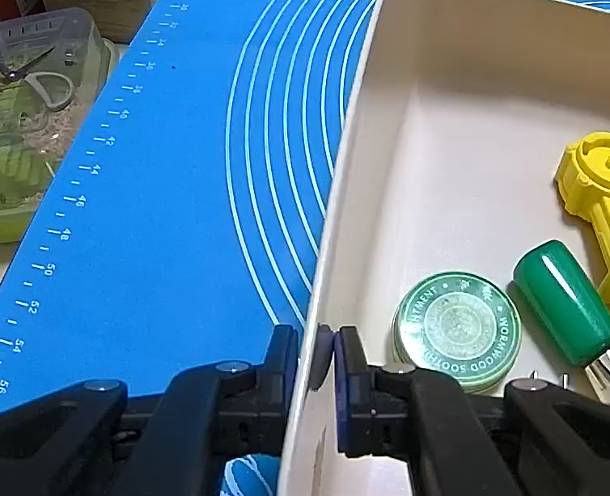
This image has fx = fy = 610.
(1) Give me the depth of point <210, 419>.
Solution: 0.088 m
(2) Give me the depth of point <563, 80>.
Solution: 0.298 m
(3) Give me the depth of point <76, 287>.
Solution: 0.254 m
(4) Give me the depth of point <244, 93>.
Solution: 0.316 m
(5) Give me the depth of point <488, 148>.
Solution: 0.293 m
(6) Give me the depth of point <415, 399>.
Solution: 0.094 m
